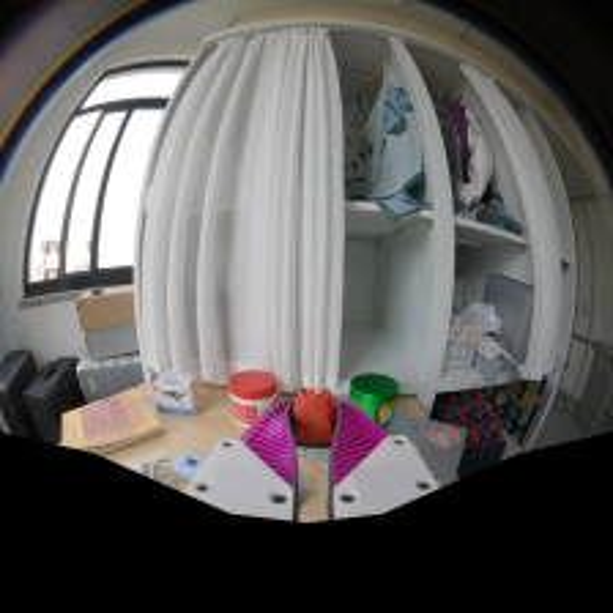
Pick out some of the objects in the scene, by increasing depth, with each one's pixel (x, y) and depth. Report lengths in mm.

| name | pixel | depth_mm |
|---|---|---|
| green lidded jar | [373, 395] | 364 |
| red lidded jar | [253, 392] | 398 |
| small white box | [173, 392] | 413 |
| white curtain | [242, 242] | 497 |
| clear plastic bag | [485, 316] | 528 |
| light blue garment | [395, 176] | 563 |
| colorful patterned bag | [472, 411] | 615 |
| small white box | [458, 294] | 910 |

